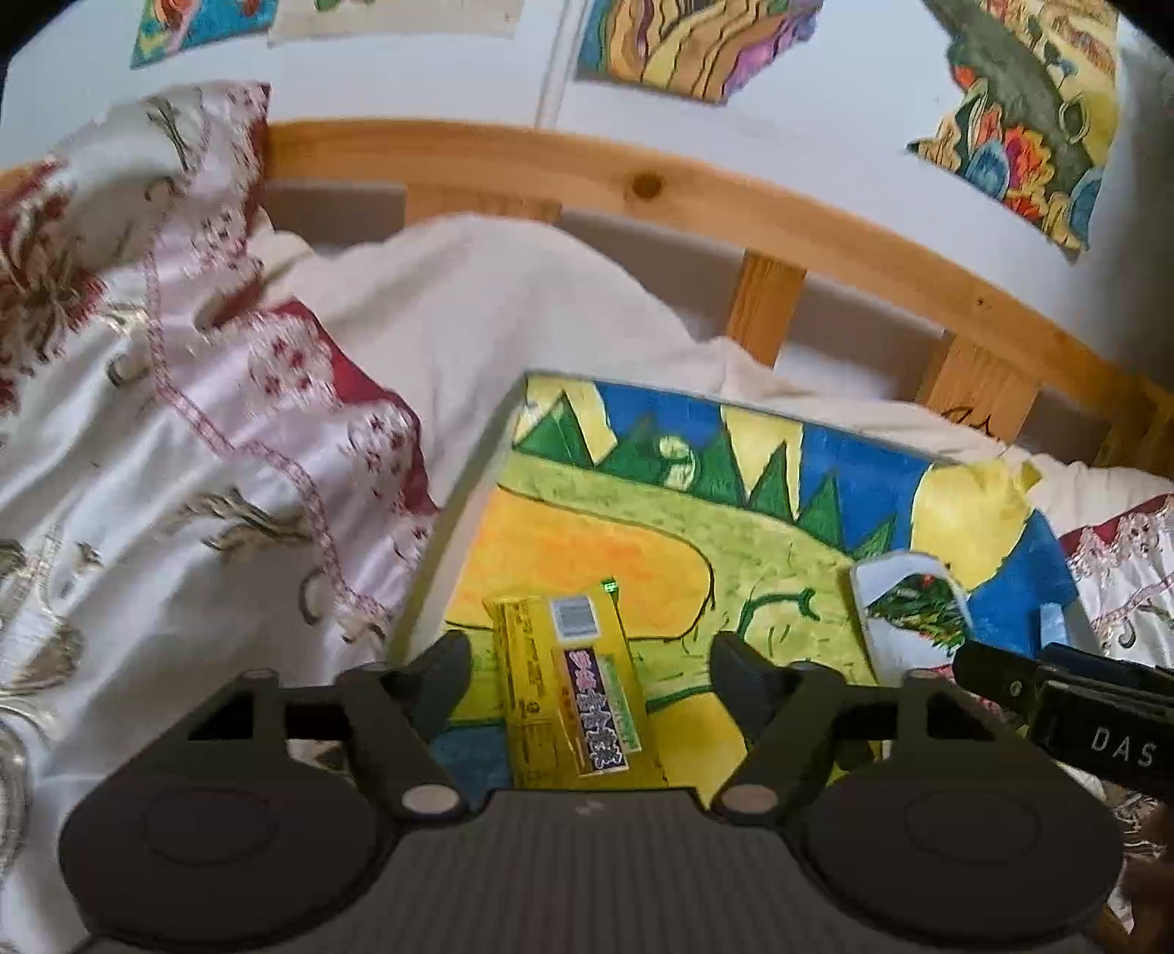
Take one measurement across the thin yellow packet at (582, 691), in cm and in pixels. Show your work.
Physical size ≈ 5.1 cm
Edge pixels: (502, 705), (639, 682)
Apparent size = √((639 − 502)² + (705 − 682)²) = 139 px
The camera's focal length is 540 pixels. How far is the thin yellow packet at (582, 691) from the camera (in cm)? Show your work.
Depth = focal length × physical size ÷ apparent size = 540 × 5.1 ÷ 139 = 19.8 cm
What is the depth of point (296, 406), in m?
0.222
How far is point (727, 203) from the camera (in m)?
0.334
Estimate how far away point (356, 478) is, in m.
0.220
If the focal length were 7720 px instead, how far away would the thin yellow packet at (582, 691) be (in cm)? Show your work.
Depth = focal length × physical size ÷ apparent size = 7720 × 5.1 ÷ 139 = 283.3 cm
